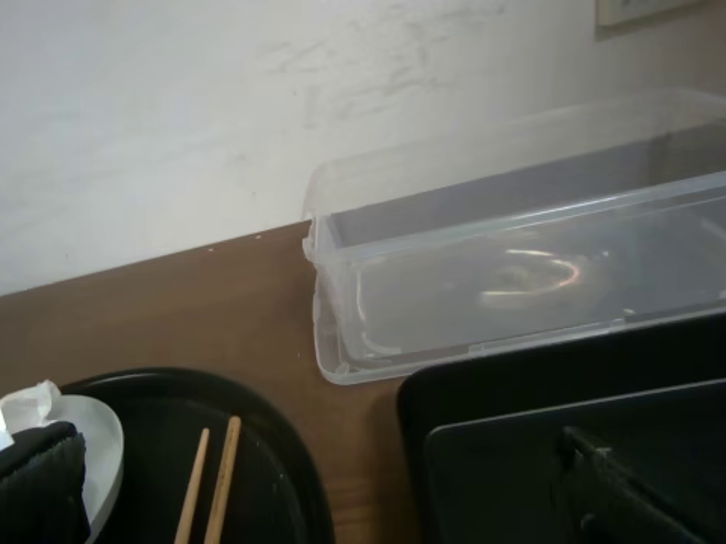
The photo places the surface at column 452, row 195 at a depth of 48.6 cm.
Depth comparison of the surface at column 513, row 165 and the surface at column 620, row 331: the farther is the surface at column 513, row 165.
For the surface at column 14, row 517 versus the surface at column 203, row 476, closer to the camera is the surface at column 14, row 517.
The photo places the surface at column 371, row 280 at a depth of 31.7 cm.
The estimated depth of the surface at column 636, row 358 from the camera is 29.3 cm.
